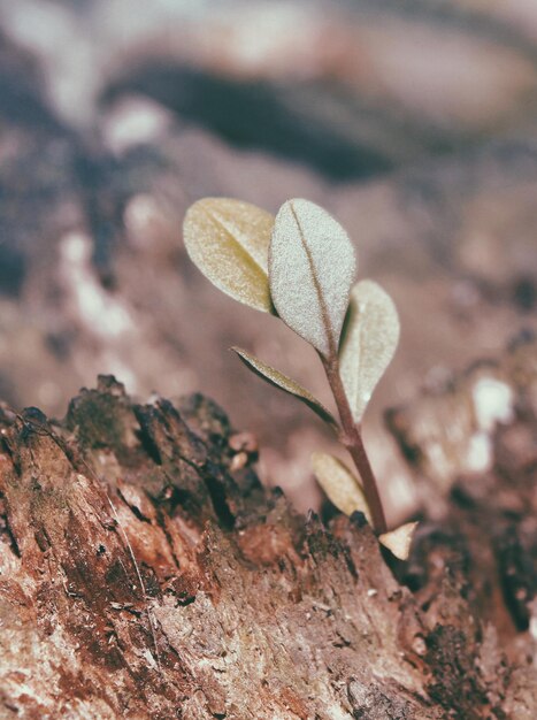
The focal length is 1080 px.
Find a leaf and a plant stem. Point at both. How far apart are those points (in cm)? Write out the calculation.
Leaf: pixel (311, 273), depth: about 14.2 cm
Plant stem: pixel (355, 444), depth: about 14.8 cm
Gap across the image: about 2.4 cm
Depth gap = 14.8 - 14.2 = 0.6 cm
Total distance = sqrt(gap across the image^2 + depth gap^2) = sqrt(2.4^2 + 0.6^2) = 2.5 cm
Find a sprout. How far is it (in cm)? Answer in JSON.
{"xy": [315, 312], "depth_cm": 14.4}
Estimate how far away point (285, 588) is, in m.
0.143
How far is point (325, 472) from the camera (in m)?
0.155
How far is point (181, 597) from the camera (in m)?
0.138
